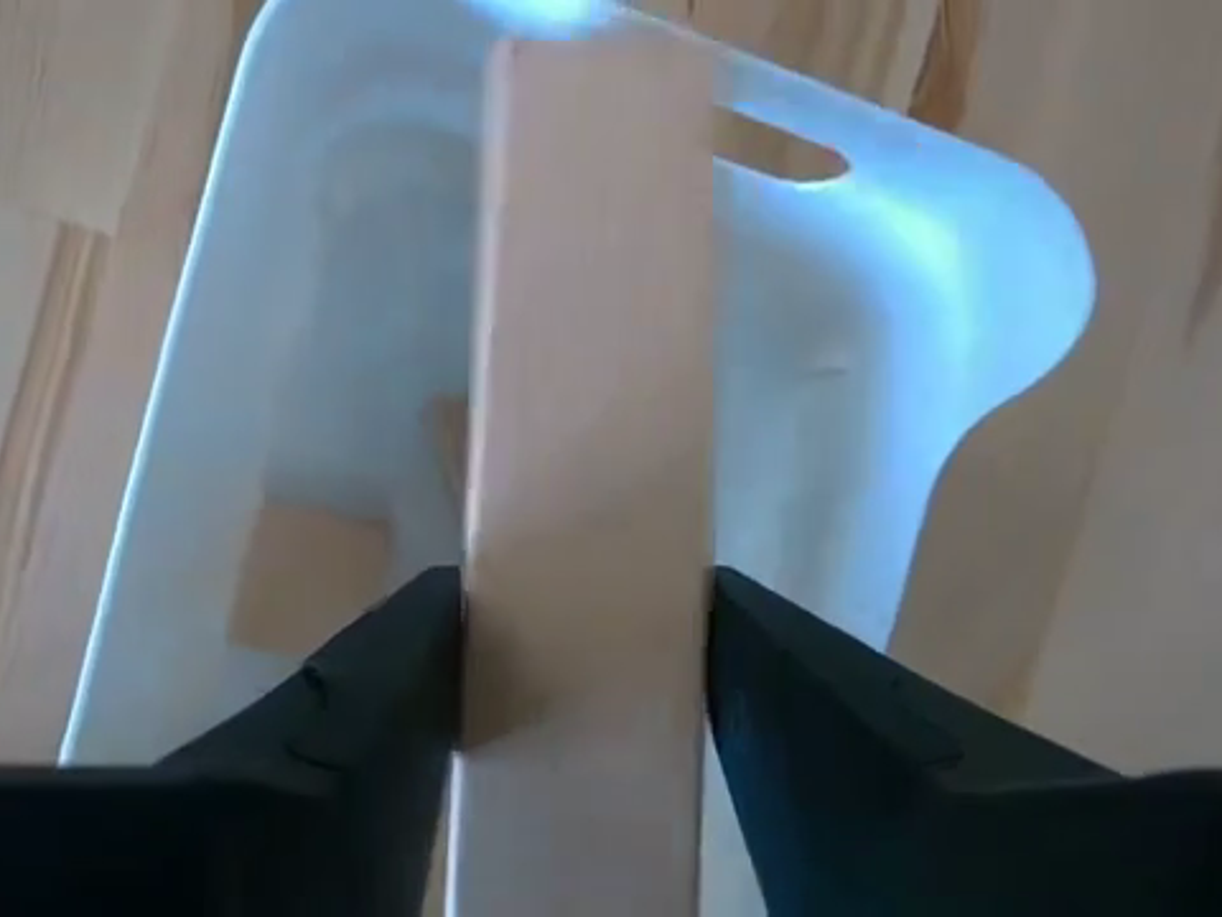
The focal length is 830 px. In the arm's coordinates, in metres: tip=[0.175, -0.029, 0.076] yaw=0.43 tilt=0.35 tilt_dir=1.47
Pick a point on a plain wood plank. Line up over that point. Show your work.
Plain wood plank: pixel (591, 429)
Going straight down, the gripper lands at: (591, 610)
Offset right in the image ≈ -0.002 m
Offset up in the image ≈ 0.024 m
Image right, in the arm's axes = (cos(yaw), sin(yaw)) = (cos(0.43), sin(0.43)) = (0.909, 0.417)
Image up, in the arm's axes = (-sin(yaw), cos(yaw)) = (-0.417, 0.909)
Move = offset right * image right + offset up * image up = -0.002 * (0.909, 0.417) + 0.024 * (-0.417, 0.909) = (-0.012, 0.021) m
New position = tip + move = (0.175, -0.029) + (-0.012, 0.021) = (0.163, -0.008) m
Distance to move = sqrt((-0.012)^2 + 0.021^2) = 0.024 m
Already lined up (within 0.02 m)? 0.024 >= 0.02, so no
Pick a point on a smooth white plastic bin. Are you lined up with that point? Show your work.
Smooth white plastic bin: pixel (907, 284)
Going straight down, the gripper lands at: (591, 610)
Offset right in the image ≈ 0.083 m
Offset up in the image ≈ 0.053 m
Image right, in the arm's axes = (cos(yaw), sin(yaw)) = (cos(0.43), sin(0.43)) = (0.909, 0.417)
Image up, in the arm's axes = (-sin(yaw), cos(yaw)) = (-0.417, 0.909)
Move = offset right * image right + offset up * image up = 0.083 * (0.909, 0.417) + 0.053 * (-0.417, 0.909) = (0.053, 0.083) m
New position = tip + move = (0.175, -0.029) + (0.053, 0.083) = (0.228, 0.054) m
Distance to move = sqrt(0.053^2 + 0.083^2) = 0.098 m
Lined up (within 0.02 m)? 0.098 >= 0.02, so no
